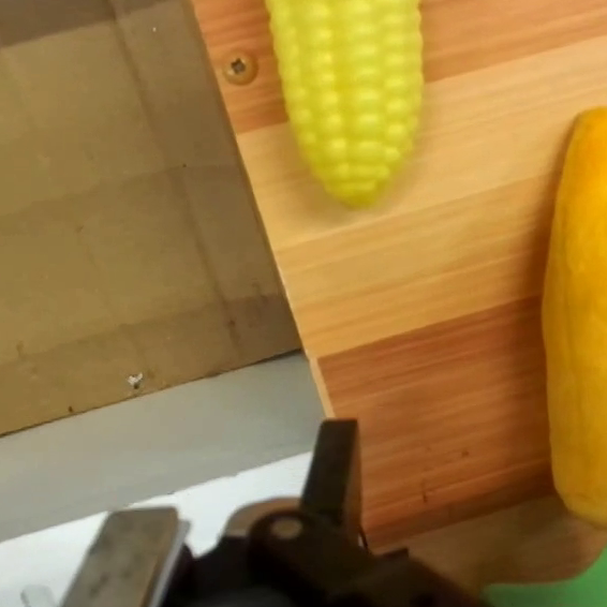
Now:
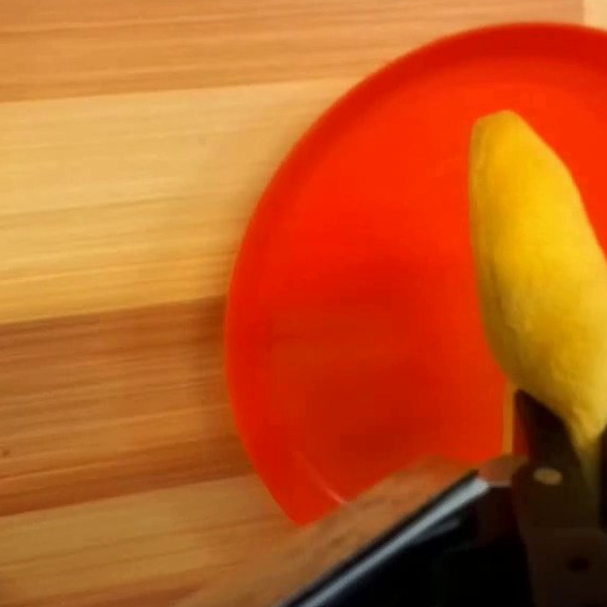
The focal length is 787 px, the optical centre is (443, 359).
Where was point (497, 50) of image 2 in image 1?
out of view
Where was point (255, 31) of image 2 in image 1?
out of view
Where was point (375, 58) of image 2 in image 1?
out of view
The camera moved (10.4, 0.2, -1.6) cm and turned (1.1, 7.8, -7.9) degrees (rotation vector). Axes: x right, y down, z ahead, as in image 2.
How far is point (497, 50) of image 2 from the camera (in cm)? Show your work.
Same point in image 1: out of view, so can't triangulate
Depth ≈ 22.9 cm
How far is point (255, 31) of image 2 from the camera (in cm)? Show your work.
Same point in image 1: out of view, so can't triangulate
Depth ≈ 21.9 cm
